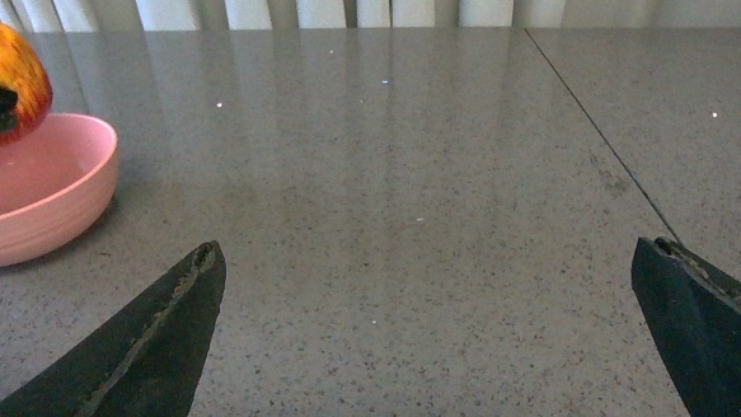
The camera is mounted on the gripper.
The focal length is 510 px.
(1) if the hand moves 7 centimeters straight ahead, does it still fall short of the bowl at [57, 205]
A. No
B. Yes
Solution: B
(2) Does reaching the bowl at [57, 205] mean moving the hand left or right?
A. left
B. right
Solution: A
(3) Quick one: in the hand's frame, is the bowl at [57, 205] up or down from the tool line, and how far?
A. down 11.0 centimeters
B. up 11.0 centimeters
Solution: A
